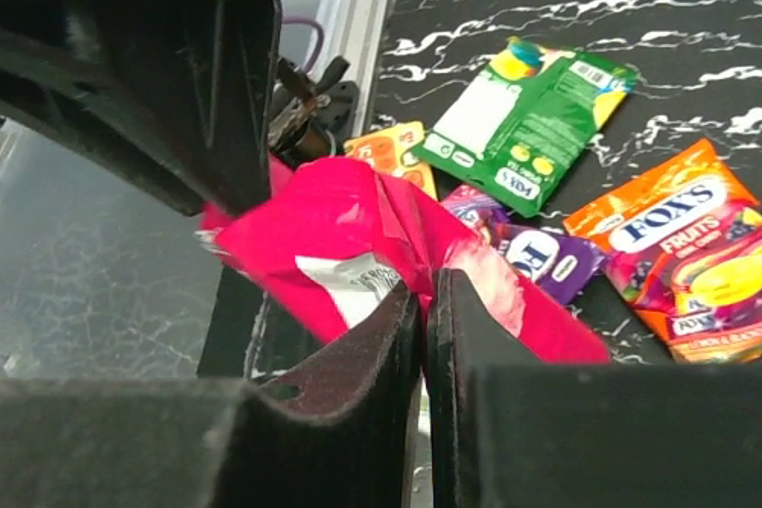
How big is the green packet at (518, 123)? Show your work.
Real size ≈ 16.0 cm
Edge pixels: (472, 185), (574, 50)
Apparent size = sqrt((574 - 472)^2 + (185 - 50)^2) = 169 px
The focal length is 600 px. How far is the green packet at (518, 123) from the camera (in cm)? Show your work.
Depth = focal length * real size / apparent size = 600 * 16.0 / 169 = 56.8 cm
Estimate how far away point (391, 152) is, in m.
0.572
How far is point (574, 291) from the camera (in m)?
0.447
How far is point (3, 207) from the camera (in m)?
0.717
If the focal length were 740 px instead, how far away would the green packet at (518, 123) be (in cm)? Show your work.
Depth = focal length * real size / apparent size = 740 * 16.0 / 169 = 70.1 cm
